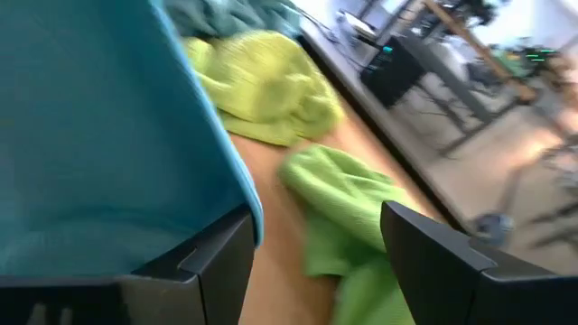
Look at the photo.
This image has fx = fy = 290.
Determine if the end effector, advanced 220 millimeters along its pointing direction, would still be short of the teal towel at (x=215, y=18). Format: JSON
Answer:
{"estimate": true}
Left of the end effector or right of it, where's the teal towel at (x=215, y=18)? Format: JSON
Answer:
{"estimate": "left"}
